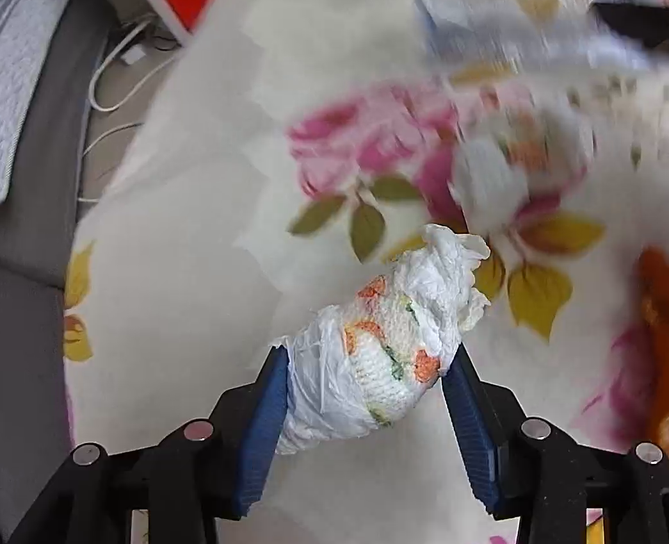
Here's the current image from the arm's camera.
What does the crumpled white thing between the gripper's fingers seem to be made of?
Thin paper, like tissue or napkin
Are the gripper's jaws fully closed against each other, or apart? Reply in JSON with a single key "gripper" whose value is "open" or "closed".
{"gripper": "open"}
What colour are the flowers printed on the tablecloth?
The printed flowers are pink.
How far into the scene is the floral tablecloth at pixel (248, 155), counting from the camera? Measure in inches. Tell me briefly.
About 8.0 in.
